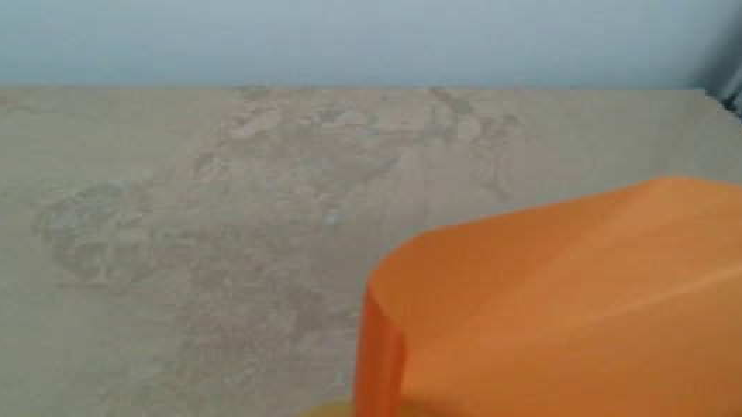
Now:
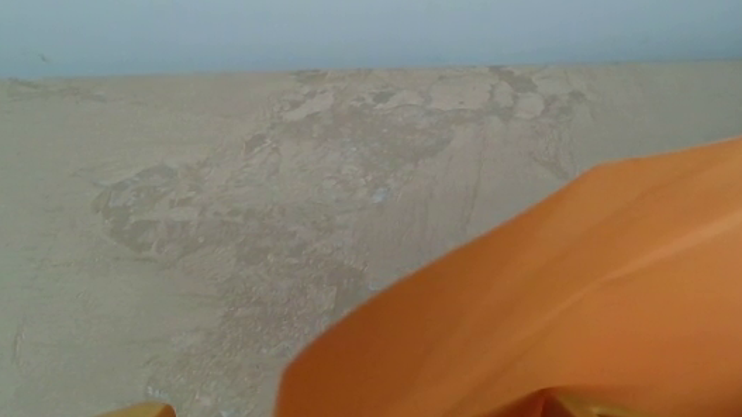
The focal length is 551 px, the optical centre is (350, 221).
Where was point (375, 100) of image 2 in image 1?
[322, 119]
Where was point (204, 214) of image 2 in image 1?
[155, 237]
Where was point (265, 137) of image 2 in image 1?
[213, 155]
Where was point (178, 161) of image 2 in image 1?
[122, 179]
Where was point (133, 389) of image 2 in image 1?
out of view
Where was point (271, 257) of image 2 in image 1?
[227, 281]
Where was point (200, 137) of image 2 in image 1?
[145, 154]
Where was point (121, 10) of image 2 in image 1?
[53, 15]
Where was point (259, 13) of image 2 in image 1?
[202, 25]
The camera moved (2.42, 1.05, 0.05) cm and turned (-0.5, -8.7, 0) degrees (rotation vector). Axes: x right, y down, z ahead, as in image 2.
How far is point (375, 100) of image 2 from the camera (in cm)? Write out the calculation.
Match in image 1: (322, 119)
Lens distortion: small
With the camera's turn undone = (322, 119) rotated by (0.5, 8.7, 0) degrees = (406, 114)
Disparity in x = 406 - 375 = 31 px
Pixels from centre = 406 - 350 = 56 px
Depth = (focal length * move right - pixels from centre * move ahead) / disparity = (551 * 2.42 - 56 * 0.05) / 31 = (1333.42 - 2.8) / 31 = 1330.62 / 31 = 42.9 cm
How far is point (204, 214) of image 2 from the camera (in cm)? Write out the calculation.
Match in image 1: (155, 237)
Lens distortion: small
With the camera's turn undone = (155, 237) rotated by (0.5, 8.7, 0) degrees = (245, 232)
Disparity in x = 245 - 204 = 41 px
Pixels from centre = 245 - 350 = -105 px
Depth = (focal length * move right - pixels from centre * move ahead) / disparity = (551 * 2.42 - (-105) * 0.05) / 41 = (1333.42 - (-5.25)) / 41 = 1338.67 / 41 = 32.7 cm
